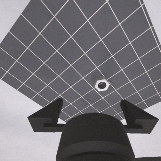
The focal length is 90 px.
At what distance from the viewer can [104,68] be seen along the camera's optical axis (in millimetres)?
174

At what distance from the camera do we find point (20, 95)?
22.1cm

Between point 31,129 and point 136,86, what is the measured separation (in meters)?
0.31

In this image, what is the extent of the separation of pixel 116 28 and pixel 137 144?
1.241ft

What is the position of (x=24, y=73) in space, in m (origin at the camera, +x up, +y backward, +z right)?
(0.014, -0.189, -0.108)

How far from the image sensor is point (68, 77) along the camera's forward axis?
0.19 m

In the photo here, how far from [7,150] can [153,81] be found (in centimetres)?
51.0

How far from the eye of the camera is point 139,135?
0.919 feet

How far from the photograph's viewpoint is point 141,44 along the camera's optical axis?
148 millimetres

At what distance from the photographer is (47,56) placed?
0.553 ft

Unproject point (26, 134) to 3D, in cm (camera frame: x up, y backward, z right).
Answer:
(-16.5, -30.0, -16.5)

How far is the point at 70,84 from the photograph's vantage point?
0.20m

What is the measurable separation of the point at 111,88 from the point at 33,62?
16.2 centimetres

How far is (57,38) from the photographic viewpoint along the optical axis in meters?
0.15

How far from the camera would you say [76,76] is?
7.28 inches

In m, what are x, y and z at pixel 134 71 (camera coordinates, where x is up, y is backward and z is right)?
(0.018, -0.172, 0.104)
